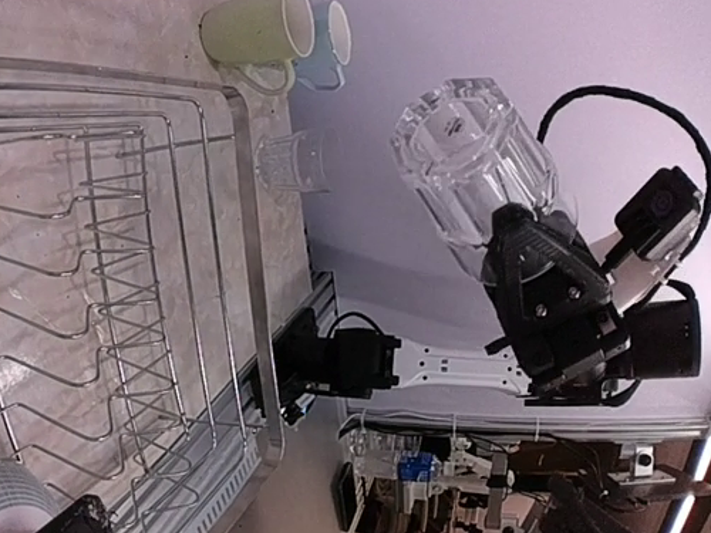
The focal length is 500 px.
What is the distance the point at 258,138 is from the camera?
2.004 ft

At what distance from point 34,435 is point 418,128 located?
0.31 m

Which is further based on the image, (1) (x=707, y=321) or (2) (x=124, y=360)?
(1) (x=707, y=321)

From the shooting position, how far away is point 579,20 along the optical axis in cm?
60.6

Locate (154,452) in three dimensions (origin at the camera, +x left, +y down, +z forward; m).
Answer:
(0.178, 0.167, 0.403)

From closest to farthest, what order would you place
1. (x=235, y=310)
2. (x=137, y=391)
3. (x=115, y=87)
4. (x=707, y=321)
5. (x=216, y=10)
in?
(x=115, y=87)
(x=137, y=391)
(x=216, y=10)
(x=235, y=310)
(x=707, y=321)

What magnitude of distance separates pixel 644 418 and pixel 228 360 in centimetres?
72.8

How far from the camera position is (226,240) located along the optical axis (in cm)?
53.5

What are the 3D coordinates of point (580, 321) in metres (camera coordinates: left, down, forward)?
(-0.129, 0.031, 0.267)

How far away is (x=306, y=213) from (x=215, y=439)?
421 mm

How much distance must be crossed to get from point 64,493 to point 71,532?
29.7 cm

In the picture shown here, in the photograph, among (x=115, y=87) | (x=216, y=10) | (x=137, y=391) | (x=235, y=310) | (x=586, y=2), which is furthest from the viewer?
(x=586, y=2)

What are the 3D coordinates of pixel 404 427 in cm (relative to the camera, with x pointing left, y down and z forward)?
(-9.4, 29.9, 90.6)

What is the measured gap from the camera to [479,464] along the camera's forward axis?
0.92 m

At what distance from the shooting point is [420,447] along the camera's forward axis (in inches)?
38.45

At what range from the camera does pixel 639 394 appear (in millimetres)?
766

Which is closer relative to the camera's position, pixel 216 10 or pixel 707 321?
pixel 216 10

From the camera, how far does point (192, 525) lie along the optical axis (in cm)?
45.1

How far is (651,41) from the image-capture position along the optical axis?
583mm

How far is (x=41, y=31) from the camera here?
27.8 cm

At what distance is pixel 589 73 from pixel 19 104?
68.0 cm

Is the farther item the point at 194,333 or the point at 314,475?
the point at 314,475

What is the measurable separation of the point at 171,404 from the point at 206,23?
38.4 cm
